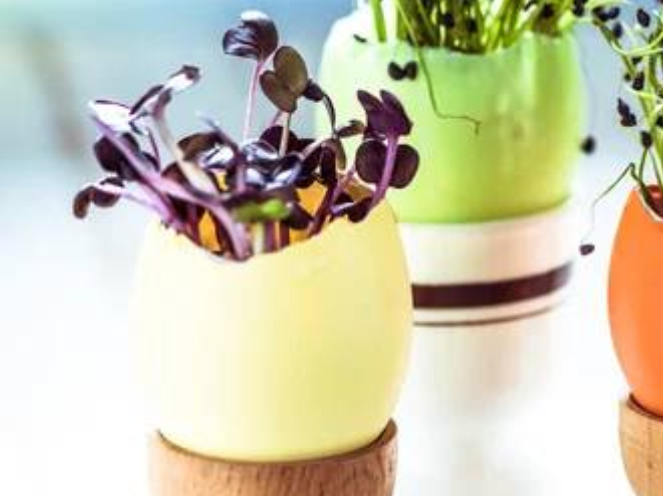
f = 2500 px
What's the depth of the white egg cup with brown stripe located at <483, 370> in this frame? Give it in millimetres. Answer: Roughly 439 mm.
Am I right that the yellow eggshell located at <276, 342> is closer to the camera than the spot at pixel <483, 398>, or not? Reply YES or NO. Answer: YES
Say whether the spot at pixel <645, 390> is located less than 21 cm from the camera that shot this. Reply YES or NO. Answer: NO
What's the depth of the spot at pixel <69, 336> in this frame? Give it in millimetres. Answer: Maybe 543 mm.
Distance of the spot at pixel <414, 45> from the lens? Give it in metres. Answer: I'd estimate 0.426 m.
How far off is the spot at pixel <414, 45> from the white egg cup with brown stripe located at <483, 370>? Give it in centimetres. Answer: Around 5.9 cm, point to point.
